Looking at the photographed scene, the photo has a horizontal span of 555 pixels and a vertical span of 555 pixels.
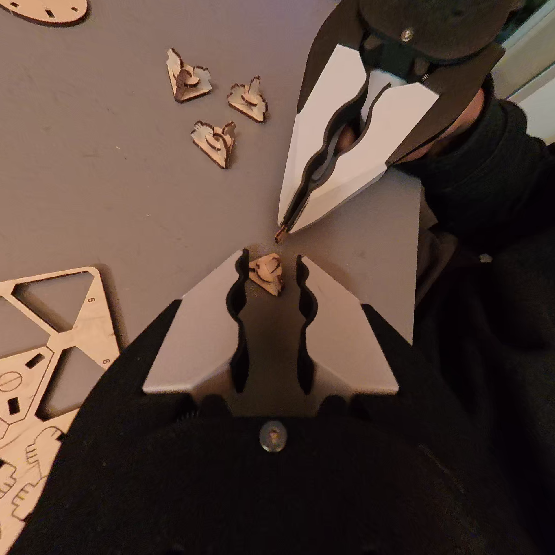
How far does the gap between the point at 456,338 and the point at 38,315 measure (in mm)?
329

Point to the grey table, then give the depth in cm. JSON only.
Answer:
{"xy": [121, 179], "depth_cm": 13.9}

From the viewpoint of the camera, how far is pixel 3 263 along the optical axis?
0.356 ft

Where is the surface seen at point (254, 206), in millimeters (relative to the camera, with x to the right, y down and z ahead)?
(-17, -52, 170)

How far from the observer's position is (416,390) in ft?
0.208

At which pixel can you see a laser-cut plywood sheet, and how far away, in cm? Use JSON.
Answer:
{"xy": [75, 325], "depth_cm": 10.8}

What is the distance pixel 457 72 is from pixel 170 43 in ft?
0.652

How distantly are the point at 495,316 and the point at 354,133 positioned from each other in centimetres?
21.8

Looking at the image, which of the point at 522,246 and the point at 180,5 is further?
the point at 522,246

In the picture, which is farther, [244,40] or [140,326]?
[244,40]

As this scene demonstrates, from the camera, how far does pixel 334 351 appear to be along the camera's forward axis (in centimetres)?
7.4

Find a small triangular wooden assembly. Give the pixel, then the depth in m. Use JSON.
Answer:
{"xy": [266, 274], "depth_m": 0.153}

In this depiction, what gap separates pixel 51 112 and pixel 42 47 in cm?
4.7

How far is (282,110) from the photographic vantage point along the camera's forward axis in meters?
0.208

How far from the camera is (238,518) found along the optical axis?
0.040m

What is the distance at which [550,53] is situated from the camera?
2060 mm

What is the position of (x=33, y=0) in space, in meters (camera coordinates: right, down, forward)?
(-0.150, -0.171, 0.143)

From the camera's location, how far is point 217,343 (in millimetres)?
76

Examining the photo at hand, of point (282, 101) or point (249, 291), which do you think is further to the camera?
point (282, 101)

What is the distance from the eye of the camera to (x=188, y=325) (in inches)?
3.26
